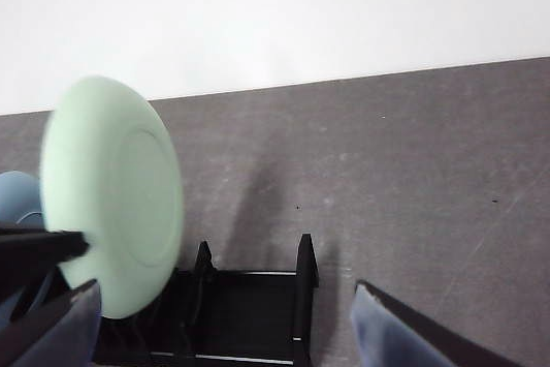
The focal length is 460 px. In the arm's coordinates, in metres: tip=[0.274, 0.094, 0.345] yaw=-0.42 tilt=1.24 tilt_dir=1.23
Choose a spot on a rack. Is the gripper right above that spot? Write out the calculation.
Rack: pixel (252, 327)
Where the gripper would land: below the image
Error right in the image ≈ -0.036 m
Error up in the image ≈ 0.203 m
Image right, in the arm's axes = (cos(yaw), sin(yaw)) = (cos(-0.42), sin(-0.42)) = (0.913, -0.408)
Image up, in the arm's axes = (-sin(yaw), cos(yaw)) = (0.408, 0.913)
Move = error right × image right + error up × image up = -0.036 × (0.913, -0.408) + 0.203 × (0.408, 0.913) = (0.050, 0.200) m
Target = tip + move = (0.274, 0.094) + (0.050, 0.200) = (0.324, 0.294) m
Length of the move = √(0.050² + 0.200²) = 0.206 m
Lined up (within 0.02 m)? 0.206 ≥ 0.02, so no
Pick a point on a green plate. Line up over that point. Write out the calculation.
Green plate: pixel (111, 196)
Where the gripper would land: below the image
Error right in the image ≈ -0.110 m
Error up in the image ≈ 0.185 m
Image right, in the arm's axes = (cos(yaw), sin(yaw)) = (cos(-0.42), sin(-0.42)) = (0.913, -0.408)
Image up, in the arm's axes = (-sin(yaw), cos(yaw)) = (0.408, 0.913)
Move = error right × image right + error up × image up = -0.110 × (0.913, -0.408) + 0.185 × (0.408, 0.913) = (-0.025, 0.214) m
Target = tip + move = (0.274, 0.094) + (-0.025, 0.214) = (0.249, 0.308) m
Length of the move = √((-0.025)² + 0.214²) = 0.215 m
Already lined up (within 0.02 m)? 0.215 ≥ 0.02, so no
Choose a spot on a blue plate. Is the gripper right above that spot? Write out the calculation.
Blue plate: pixel (4, 201)
Where the gripper would land: below the image
Error right in the image ≈ -0.251 m
Error up in the image ≈ 0.260 m
Image right, in the arm's axes = (cos(yaw), sin(yaw)) = (cos(-0.42), sin(-0.42)) = (0.913, -0.408)
Image up, in the arm's axes = (-sin(yaw), cos(yaw)) = (0.408, 0.913)
Move = error right × image right + error up × image up = -0.251 × (0.913, -0.408) + 0.260 × (0.408, 0.913) = (-0.123, 0.340) m
Target = tip + move = (0.274, 0.094) + (-0.123, 0.340) = (0.151, 0.434) m
Length of the move = √((-0.123)² + 0.340²) = 0.362 m
Lined up (within 0.02 m)? 0.362 ≥ 0.02, so no
